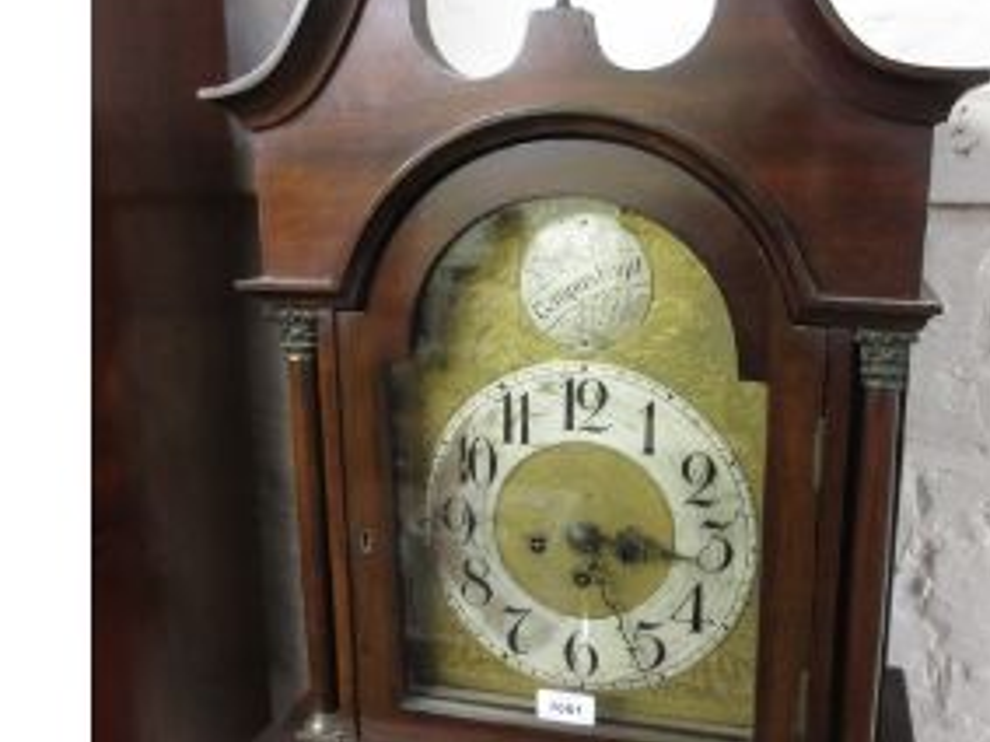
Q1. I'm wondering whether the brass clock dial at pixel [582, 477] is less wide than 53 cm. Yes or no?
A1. yes

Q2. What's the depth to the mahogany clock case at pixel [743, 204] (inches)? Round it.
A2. approx. 30 in

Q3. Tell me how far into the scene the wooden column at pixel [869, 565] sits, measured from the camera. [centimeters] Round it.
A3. approx. 79 cm

